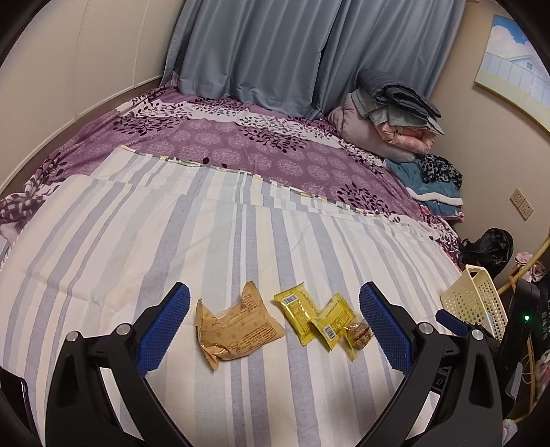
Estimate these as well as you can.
Between the surface at <298, 116> and the surface at <331, 196>, the one that comes first in depth is the surface at <331, 196>.
The z-distance from the camera to the surface at <401, 65> is 1036 mm.
Taking depth into account, the surface at <331, 196> and the surface at <298, 116> are 798 mm apart.
